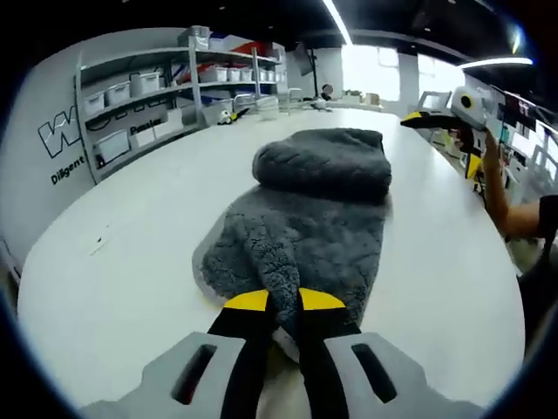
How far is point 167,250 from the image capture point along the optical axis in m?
0.174

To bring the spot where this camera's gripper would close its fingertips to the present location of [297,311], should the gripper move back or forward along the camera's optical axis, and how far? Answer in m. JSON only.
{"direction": "back", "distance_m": 0.029}

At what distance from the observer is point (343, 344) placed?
0.062 metres

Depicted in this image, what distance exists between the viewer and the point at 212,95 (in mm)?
2830

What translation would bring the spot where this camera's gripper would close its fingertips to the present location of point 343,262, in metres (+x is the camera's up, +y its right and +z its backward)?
(0.009, 0.050, -0.011)

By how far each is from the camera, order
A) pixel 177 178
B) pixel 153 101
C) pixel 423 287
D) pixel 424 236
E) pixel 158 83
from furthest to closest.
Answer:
pixel 153 101
pixel 158 83
pixel 177 178
pixel 424 236
pixel 423 287

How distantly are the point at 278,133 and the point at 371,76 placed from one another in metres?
5.867

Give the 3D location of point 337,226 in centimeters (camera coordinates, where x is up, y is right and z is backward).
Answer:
(-1.7, 5.3, -17.3)

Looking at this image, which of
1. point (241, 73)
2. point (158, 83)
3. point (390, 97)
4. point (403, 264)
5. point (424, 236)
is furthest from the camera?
point (390, 97)

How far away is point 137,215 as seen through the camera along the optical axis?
24.2 centimetres

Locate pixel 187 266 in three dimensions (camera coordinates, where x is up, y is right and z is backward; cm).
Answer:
(-5.4, -9.0, -15.4)

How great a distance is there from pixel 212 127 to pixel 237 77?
2333 mm

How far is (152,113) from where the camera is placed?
1.879 meters

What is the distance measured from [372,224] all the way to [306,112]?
126.4 centimetres

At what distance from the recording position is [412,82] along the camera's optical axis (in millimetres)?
3522

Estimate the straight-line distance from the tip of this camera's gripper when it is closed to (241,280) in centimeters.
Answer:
2.8

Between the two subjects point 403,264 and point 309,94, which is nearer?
point 403,264

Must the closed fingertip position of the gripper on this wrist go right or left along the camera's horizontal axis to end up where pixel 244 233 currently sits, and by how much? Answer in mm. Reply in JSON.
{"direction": "left", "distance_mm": 29}

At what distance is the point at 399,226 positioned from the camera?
0.178 m

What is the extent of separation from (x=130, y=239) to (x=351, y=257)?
0.274 metres

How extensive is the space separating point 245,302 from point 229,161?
348 mm

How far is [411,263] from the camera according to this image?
0.445 ft

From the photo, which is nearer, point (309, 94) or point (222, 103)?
point (222, 103)

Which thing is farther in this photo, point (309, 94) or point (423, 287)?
point (309, 94)

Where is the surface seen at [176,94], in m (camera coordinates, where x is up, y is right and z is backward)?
(1.762, -1.633, -2.099)

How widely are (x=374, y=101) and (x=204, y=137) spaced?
357.8cm

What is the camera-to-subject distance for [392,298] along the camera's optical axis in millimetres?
113
